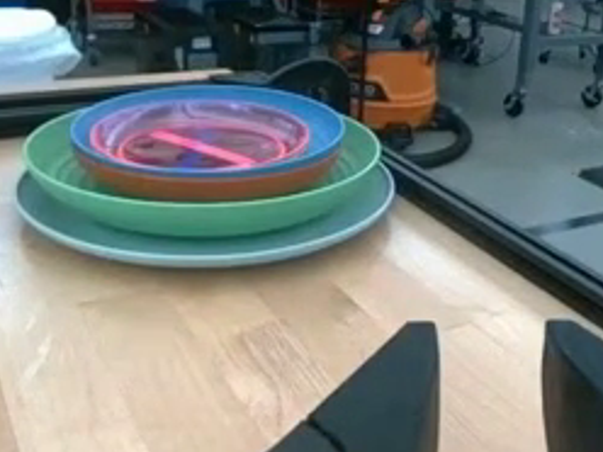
Let me know the depth of point 329,168. [mm] Roughly is fine.
554 millimeters
How far off is point 110,156 from whoever took this picture? [mm] Roughly is fine.
529 millimeters
Is point 57,40 further back in the scene than point 229,115?
yes
quick check: point 132,351 or point 88,441 closer to cam?
point 88,441
For this image, determine the depth of point 69,426. [mm] Roughly is fine.
359 millimeters
Find the distance between point 88,441 and point 69,426. [mm] Roughly is fine.
14 millimeters
How far from point 57,40 is point 110,156? [mm] Roughly is fine.
2006 millimeters
